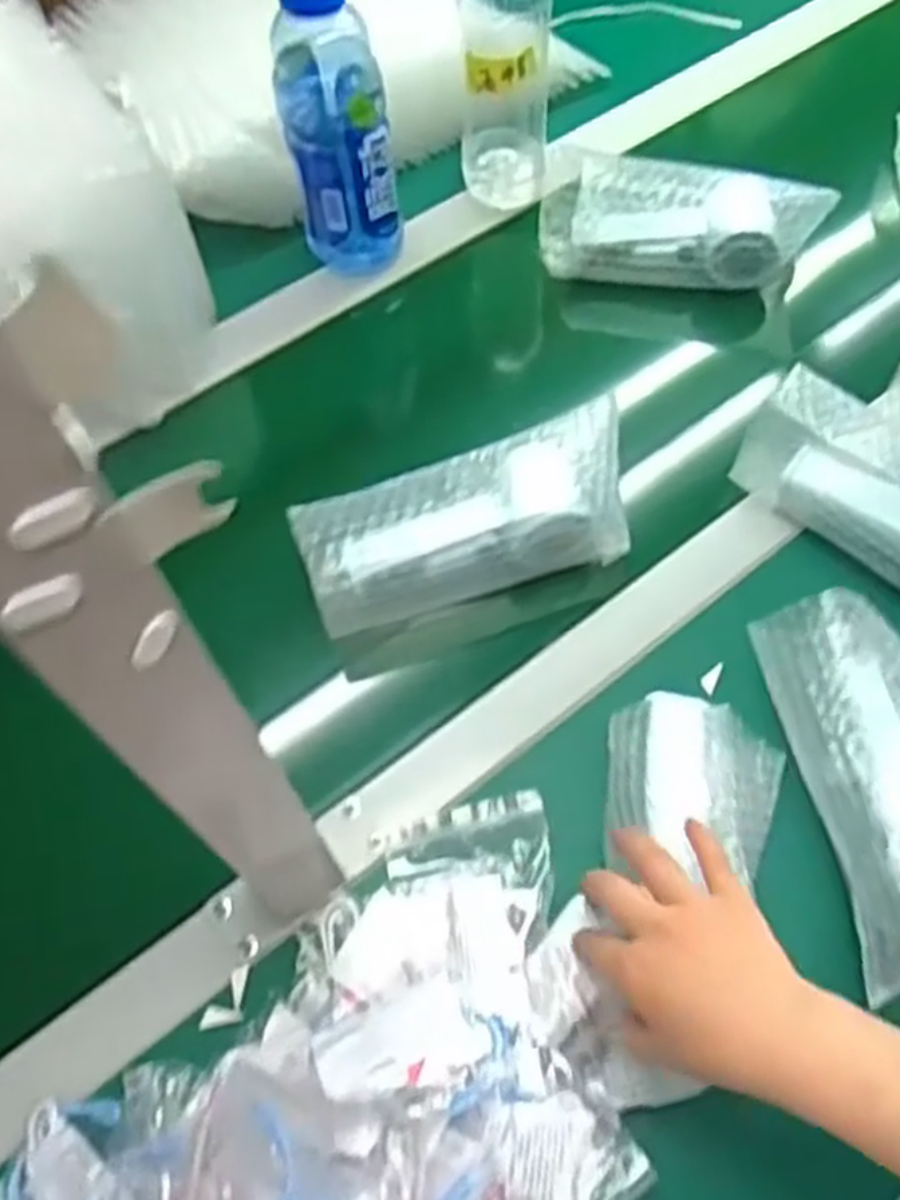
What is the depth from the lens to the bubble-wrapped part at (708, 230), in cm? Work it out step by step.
Edges: (540, 203), (817, 228)
Real span across the line of sight ≈ 20.6 cm
Span in pixels = √((817 - 540)² + (228 - 203)²) = 278 px
Focal length ≈ 1030 px
Distance from the camera = focal length × real span / span in pixels = 1030 × 20.6 / 278 = 76.3 cm
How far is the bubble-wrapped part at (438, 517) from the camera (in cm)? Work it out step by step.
Edges: (307, 578), (618, 469)
Real span across the line of sight ≈ 20.3 cm
Span in pixels = √((618 - 307)² + (578 - 469)²) = 330 px
Distance from the camera = focal length × real span / span in pixels = 1030 × 20.3 / 330 = 63.4 cm
